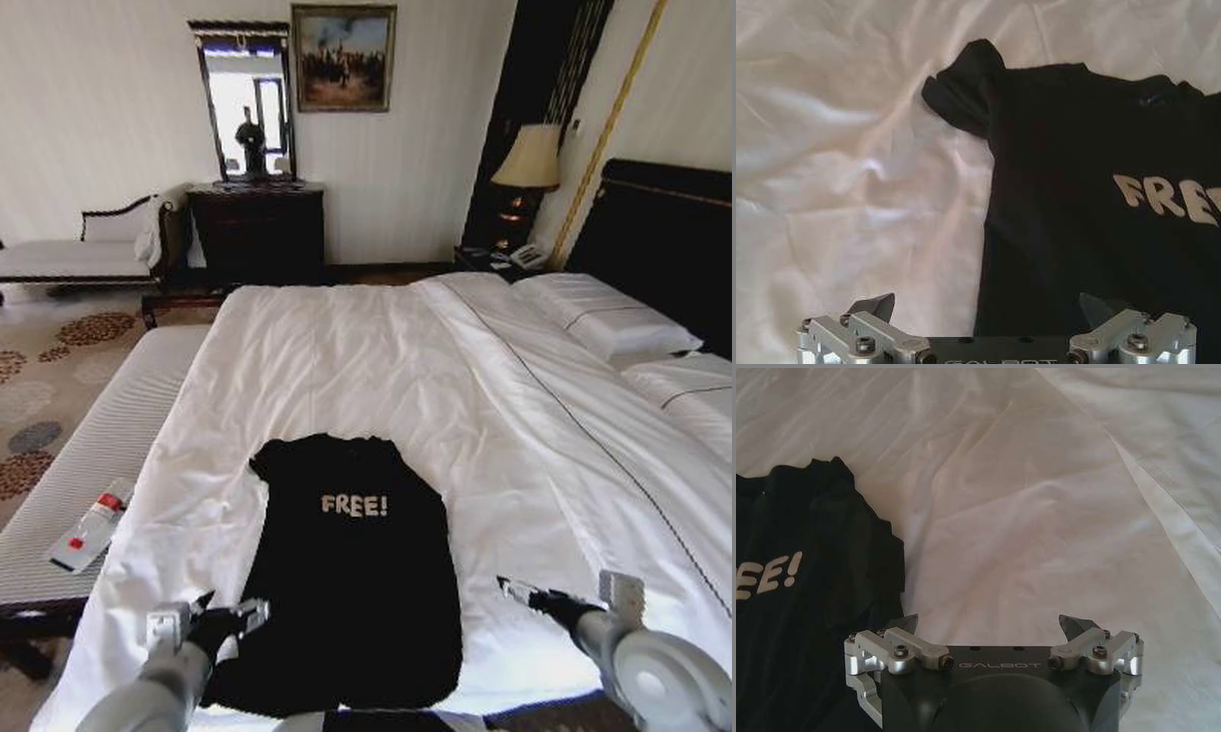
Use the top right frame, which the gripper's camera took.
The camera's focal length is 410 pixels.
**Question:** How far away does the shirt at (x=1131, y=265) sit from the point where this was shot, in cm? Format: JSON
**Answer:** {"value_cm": 33.4}

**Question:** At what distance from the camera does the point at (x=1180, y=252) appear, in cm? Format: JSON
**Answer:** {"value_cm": 34.9}

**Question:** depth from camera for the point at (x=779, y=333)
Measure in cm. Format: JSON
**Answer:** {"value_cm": 25.8}

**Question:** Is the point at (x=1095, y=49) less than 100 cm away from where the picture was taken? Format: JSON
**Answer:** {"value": true}

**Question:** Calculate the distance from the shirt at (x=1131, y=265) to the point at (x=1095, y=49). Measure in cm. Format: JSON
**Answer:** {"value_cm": 40.0}

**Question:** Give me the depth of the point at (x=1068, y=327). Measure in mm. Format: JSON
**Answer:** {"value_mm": 283}

